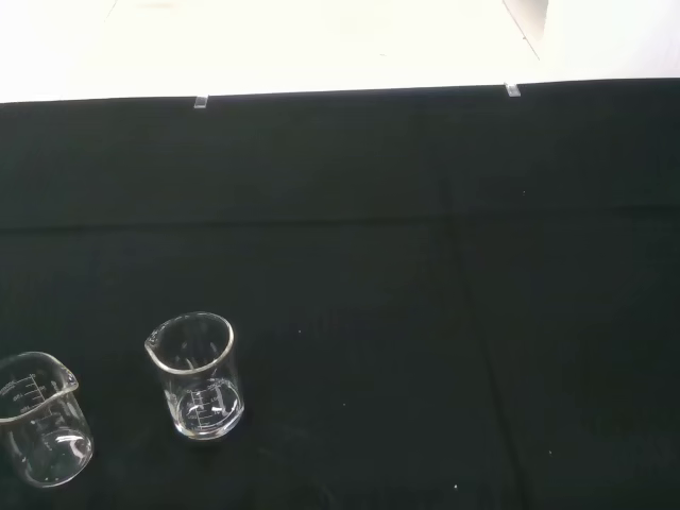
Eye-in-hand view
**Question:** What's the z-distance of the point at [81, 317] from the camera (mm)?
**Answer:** 684 millimeters

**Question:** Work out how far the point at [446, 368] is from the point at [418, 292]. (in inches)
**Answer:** 4 inches

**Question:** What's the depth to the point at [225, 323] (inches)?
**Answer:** 21 inches

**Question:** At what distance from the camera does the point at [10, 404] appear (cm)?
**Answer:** 53 centimeters

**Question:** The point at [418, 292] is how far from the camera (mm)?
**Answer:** 710 millimeters

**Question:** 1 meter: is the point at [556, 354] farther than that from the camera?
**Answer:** no

